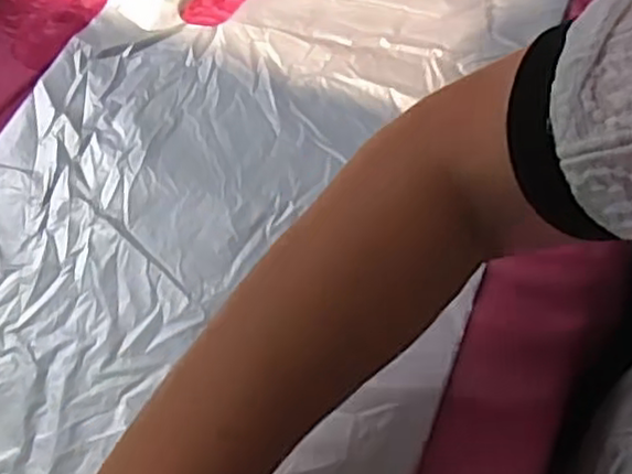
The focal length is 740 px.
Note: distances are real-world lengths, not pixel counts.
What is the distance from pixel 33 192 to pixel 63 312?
0.083m

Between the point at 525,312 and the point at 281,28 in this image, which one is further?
the point at 281,28

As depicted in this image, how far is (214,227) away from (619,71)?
0.240m

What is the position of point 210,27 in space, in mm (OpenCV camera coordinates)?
(-74, -149, 507)

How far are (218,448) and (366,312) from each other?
0.248 feet

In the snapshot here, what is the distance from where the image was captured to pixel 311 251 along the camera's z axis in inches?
11.78

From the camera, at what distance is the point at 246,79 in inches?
19.05

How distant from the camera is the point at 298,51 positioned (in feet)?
1.630

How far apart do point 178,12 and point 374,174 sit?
27.5cm

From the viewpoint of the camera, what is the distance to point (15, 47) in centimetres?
48.7

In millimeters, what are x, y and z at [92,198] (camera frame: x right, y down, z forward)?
(-135, -22, 433)

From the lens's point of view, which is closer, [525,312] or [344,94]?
[525,312]

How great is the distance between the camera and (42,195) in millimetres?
433

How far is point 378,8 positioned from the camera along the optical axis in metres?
0.518

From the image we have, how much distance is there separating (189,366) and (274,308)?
0.134ft

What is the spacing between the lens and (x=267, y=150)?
461 millimetres

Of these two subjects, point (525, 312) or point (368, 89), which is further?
point (368, 89)

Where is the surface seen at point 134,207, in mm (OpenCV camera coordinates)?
(-108, -17, 430)

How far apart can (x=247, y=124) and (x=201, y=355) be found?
8.17 inches

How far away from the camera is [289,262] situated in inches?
11.81

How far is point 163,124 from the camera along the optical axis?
0.461 metres
